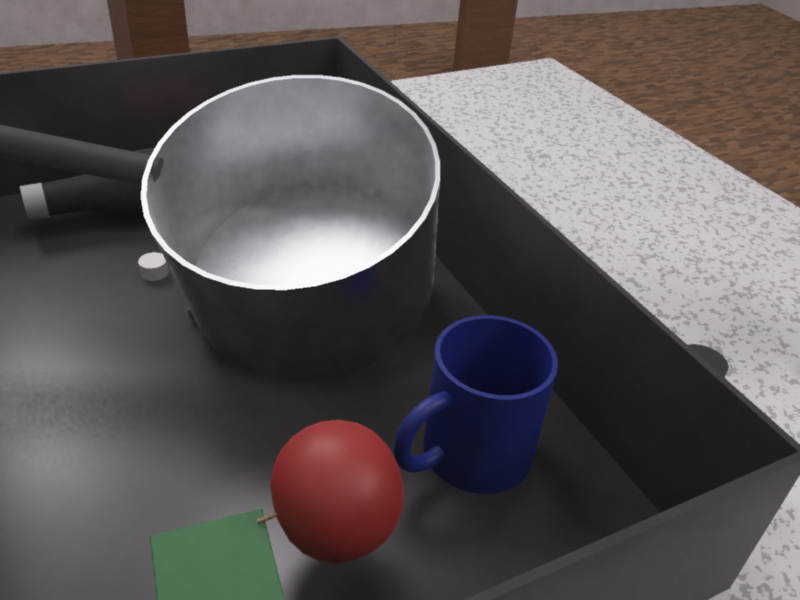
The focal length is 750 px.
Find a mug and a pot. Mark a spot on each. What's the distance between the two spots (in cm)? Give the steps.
Mug: at (477, 422), depth ~ 44.1 cm
Pot: at (285, 218), depth ~ 62.9 cm
Difference in the image plane ~ 19.9 cm
Depth difference = 62.9 - 44.1 = 18.8 cm
Straight-line distance = sqrt(difference in the image plane**2 + depth difference**2) = sqrt(19.9**2 + 18.8**2) = 27.4 cm
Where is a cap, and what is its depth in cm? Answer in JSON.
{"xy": [153, 266], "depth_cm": 62.4}
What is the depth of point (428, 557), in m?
0.44
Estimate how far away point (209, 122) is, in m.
0.56
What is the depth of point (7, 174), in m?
0.71
